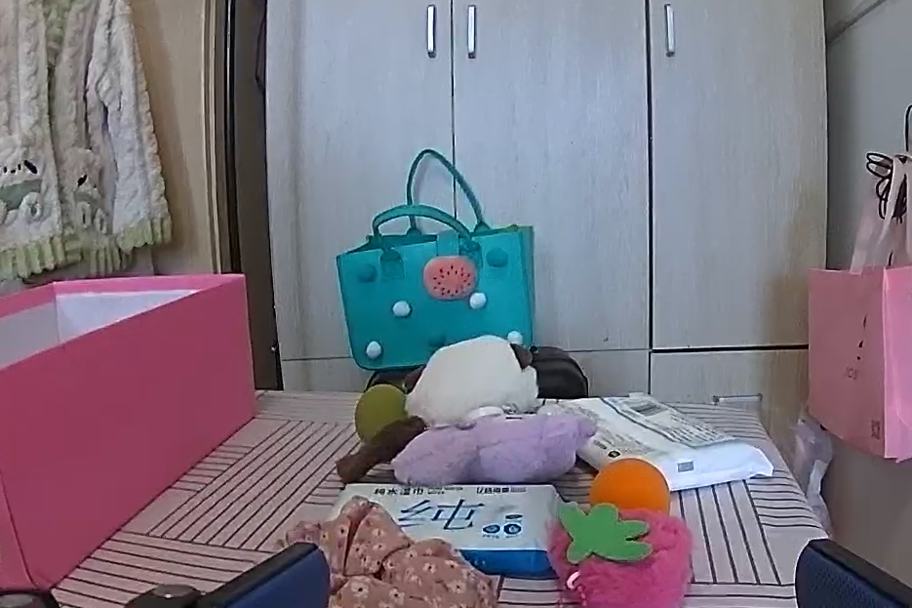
In image coordinates where x increases rightward, what sign, positive or negative, does the horizontal displacement from the white packet at column 674, row 439 to the floral scrunchie have?

negative

To tow the pink paper bag at column 868, row 362 closer to the centre of the photo, which side of it should the rope be tied to, right or left?

left

If a reach ended at the white packet at column 674, row 439 instead of the floral scrunchie, which way must the arm go to fix it, left or right?

left

If you scatter-plot the objects' pixel coordinates on matplotlib's default y-up axes without inverting them, which of the floral scrunchie or the white plush at column 472, row 377 is plotted lower?

the white plush

With depth measured from the camera, does `depth(the white packet at column 674, row 439) > depth(the floral scrunchie)` hold?

yes

A list sorted from nearest to farthest from the camera puts the white packet at column 674, row 439 before the floral scrunchie. Is that order wrong or correct?

wrong

